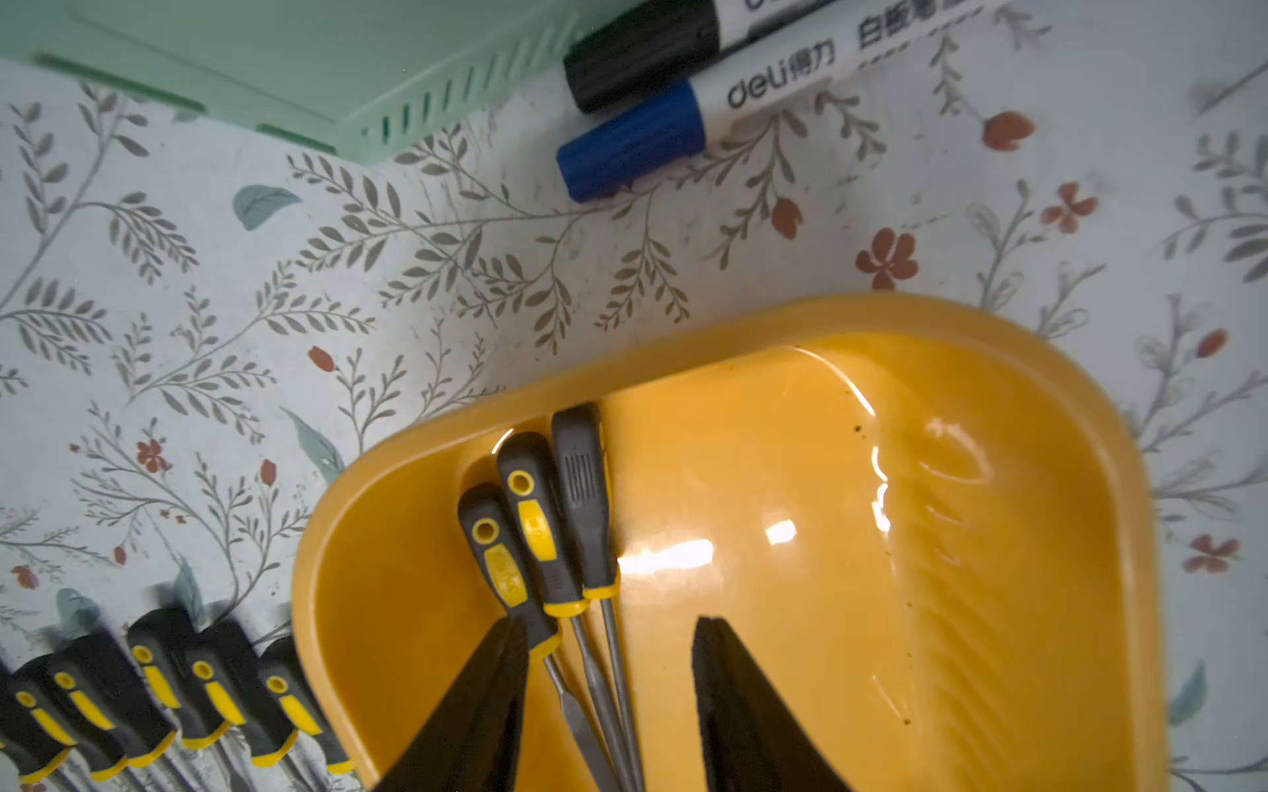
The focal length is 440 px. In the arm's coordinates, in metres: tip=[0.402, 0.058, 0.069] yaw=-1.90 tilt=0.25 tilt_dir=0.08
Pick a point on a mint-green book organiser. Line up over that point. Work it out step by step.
Mint-green book organiser: pixel (337, 75)
Where the gripper would land: (635, 502)
Offset right in the image ≈ -0.062 m
Offset up in the image ≈ 0.109 m
Image right, in the arm's axes = (cos(yaw), sin(yaw)) = (cos(-1.90), sin(-1.90)) = (-0.323, -0.946)
Image up, in the arm's axes = (-sin(yaw), cos(yaw)) = (0.946, -0.323)
Move = offset right × image right + offset up × image up = -0.062 × (-0.323, -0.946) + 0.109 × (0.946, -0.323) = (0.123, 0.023) m
Target = tip + move = (0.402, 0.058) + (0.123, 0.023) = (0.525, 0.081) m
Length of the move = √(0.123² + 0.023²) = 0.125 m
Lined up to begin with (within 0.02 m)? 0.125 ≥ 0.02, so no
